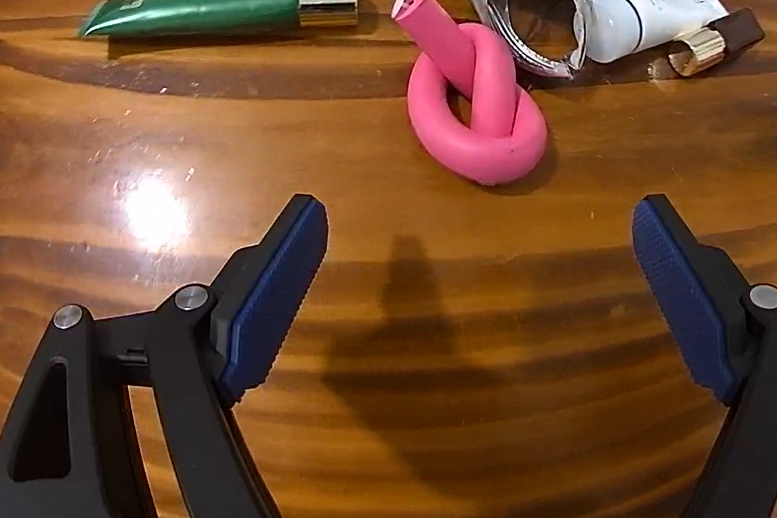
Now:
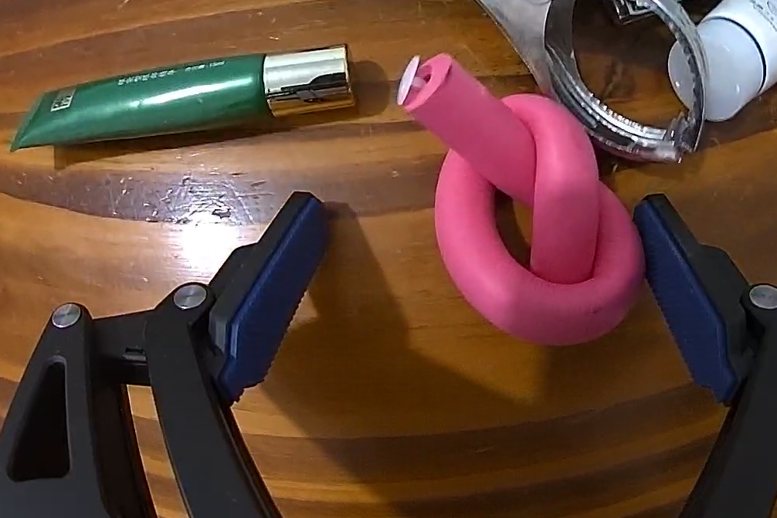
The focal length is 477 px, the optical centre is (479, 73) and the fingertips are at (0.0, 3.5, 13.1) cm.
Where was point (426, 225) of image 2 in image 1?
[398, 106]
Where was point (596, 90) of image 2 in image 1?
[521, 35]
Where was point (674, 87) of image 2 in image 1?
[576, 38]
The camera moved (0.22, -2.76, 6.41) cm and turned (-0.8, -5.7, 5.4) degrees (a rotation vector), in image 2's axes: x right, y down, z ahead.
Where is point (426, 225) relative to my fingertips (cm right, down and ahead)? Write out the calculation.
Match in image 1: (398, 106)
Lens distortion: small
Corrected for the turn = (398, 106) rotated by (0.8, 5.7, -5.4) degrees = (449, 104)
Parallax in y = 104 - 225 = -121 px
Pixels from centre = 104 - 73 = 31 px
Depth = (focal length * move down - pixels from centre * move ahead) / parallax = (477 * (-2.76) - 31 * 6.41) / (-121) = (-1316.52 - 198.71) / (-121) = -1515.23 / (-121) = 12.5 cm
Right of the camera ~ -1.5 cm
Down from the camera ~ 4.2 cm
Offset = (right, down, depth) - fingertips = (-1.5, 4.2, 12.5) - (0.0, 3.5, 13.1) = (-1.5, 0.7, -0.6) cm
Is that point where the fingertips would close? yes
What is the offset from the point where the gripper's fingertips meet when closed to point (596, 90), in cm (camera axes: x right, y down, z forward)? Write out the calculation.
Match in image 1: (521, 35)
Lens distortion: small
Corrected for the turn = (521, 35) rotated by (0.8, 5.7, -5.4) degrees = (565, 22)
Parallax in y = 22 - 90 = -68 px
Pixels from centre = 22 - 73 = -51 px
Depth = (focal length * move down - pixels from centre * move ahead) / parallax = (477 * (-2.76) - (-51) * 6.41) / (-68) = (-1316.52 - (-326.91)) / (-68) = -989.61 / (-68) = 14.6 cm
Right of the camera = (x - centre x) * depth / focal length = (596 - 479) * 14.6 / 477 = 3.6 cm
Down from the camera = (y - centre y) * depth / focal length = (90 - 73) * 14.6 / 477 = 0.5 cm
Offset = (right, down, depth) - fingertips = (3.6, 0.5, 14.6) - (0.0, 3.5, 13.1) = (3.6, -3.0, 1.5) cm
Is that point where the fingertips would close? no
